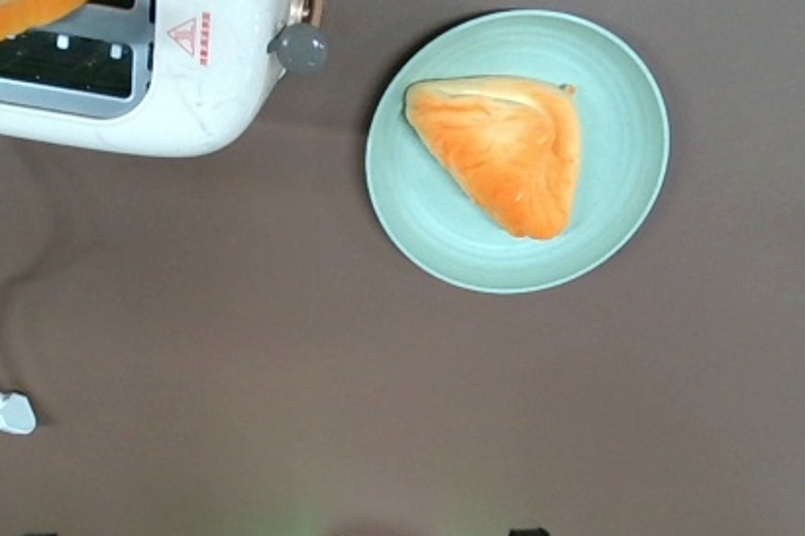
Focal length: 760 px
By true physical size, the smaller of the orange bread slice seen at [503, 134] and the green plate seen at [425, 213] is the orange bread slice.
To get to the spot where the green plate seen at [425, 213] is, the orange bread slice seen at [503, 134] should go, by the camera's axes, 42 mm to the left, 45 mm down and 69 mm forward.
